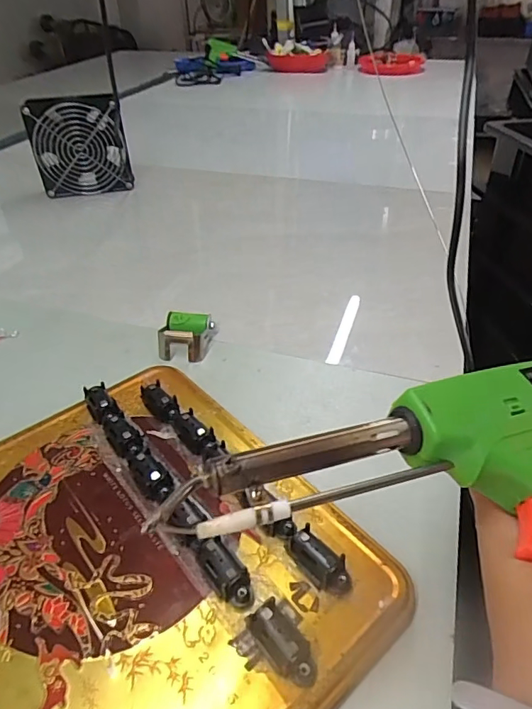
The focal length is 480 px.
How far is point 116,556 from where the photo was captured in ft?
0.818

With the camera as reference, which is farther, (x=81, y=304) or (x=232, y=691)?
(x=81, y=304)

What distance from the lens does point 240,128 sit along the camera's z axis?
1116 millimetres

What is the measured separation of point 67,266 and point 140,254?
0.080 metres

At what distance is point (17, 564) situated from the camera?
0.247 meters

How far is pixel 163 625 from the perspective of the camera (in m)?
0.224

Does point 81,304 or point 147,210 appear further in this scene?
point 147,210

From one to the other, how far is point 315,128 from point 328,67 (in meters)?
0.494

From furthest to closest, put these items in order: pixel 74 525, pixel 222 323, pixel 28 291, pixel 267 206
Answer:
pixel 267 206
pixel 28 291
pixel 222 323
pixel 74 525

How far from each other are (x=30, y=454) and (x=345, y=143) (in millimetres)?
1075

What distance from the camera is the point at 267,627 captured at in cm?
21.1

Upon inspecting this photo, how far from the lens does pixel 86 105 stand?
62.6cm

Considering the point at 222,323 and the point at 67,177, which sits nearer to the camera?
the point at 222,323

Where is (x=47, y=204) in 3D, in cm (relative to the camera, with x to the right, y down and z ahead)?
(-30.3, -20.7, 67.1)

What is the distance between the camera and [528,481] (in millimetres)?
178

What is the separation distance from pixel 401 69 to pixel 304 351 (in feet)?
4.349

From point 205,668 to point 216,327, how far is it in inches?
10.57

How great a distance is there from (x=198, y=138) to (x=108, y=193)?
543 mm

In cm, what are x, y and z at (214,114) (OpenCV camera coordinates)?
(-11.8, -55.1, 111.2)

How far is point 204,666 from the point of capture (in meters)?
0.212

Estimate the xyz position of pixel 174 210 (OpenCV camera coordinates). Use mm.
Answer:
(-125, -197, 661)

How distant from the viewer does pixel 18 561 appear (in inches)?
9.80

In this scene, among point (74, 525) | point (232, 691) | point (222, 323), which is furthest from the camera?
point (222, 323)
